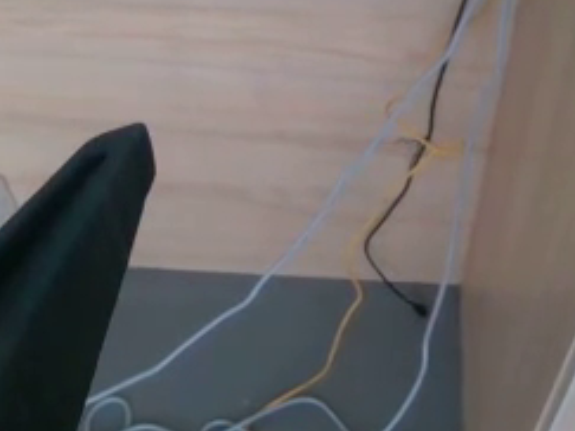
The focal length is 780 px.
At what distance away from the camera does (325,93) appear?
1.079 metres

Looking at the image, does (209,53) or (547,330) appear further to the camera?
(209,53)

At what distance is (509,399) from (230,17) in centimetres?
56.4

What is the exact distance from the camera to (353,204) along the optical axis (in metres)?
1.237

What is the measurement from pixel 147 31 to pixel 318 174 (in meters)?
0.317

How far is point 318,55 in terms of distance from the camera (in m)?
1.035

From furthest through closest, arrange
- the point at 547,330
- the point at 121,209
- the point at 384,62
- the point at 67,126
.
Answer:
the point at 67,126 > the point at 384,62 > the point at 547,330 > the point at 121,209

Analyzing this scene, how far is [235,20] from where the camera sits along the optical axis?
101.3 cm

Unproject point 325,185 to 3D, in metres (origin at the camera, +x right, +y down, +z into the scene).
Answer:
(0.062, -0.045, 1.218)

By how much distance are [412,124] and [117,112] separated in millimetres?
414

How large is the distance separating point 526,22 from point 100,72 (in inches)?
22.67

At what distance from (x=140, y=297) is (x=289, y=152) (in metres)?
0.395

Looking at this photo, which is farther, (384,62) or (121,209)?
(384,62)

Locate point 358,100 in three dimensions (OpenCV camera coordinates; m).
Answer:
(0.099, -0.155, 1.081)

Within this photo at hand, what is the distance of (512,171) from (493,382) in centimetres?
24.8

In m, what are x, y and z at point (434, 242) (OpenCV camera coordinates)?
(0.238, 0.043, 1.269)

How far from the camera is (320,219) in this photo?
4.181 feet

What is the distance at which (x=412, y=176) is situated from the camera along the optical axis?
1163 millimetres

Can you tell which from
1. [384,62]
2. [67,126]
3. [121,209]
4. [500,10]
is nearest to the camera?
[121,209]

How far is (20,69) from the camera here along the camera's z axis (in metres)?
1.137

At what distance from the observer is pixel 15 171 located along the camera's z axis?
1.300 meters

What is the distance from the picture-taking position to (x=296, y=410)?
1.234 m

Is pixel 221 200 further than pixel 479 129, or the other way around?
pixel 221 200
